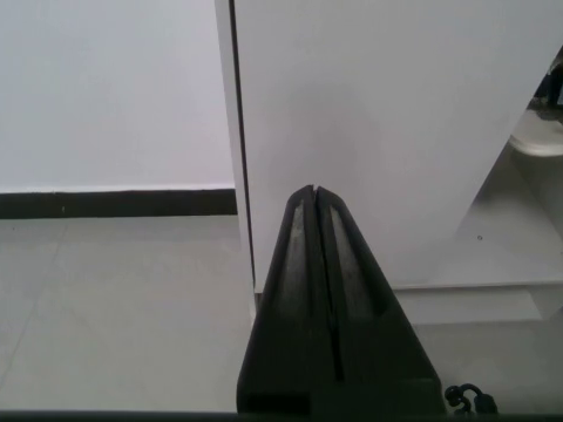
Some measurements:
Q: More than 0.45m between the camera and the point at (x=347, y=123)?
A: Nope
Q: What is the depth value of the point at (x=129, y=331) in metres?
A: 0.67m.
Q: Camera-to-point at (x=454, y=338) range in metres?
A: Roughly 0.69m.
Q: Who is nearer to the camera, the point at (x=285, y=53) or the point at (x=562, y=110)?
A: That's the point at (x=285, y=53).
Q: Which of the two, the point at (x=53, y=227) or the point at (x=226, y=313), is further from the camera?
A: The point at (x=53, y=227) is further.
Q: If you measured straight from the point at (x=226, y=313) to the point at (x=562, y=110) with a ruler, what would you get in metres?
A: About 0.59m, straight-line.
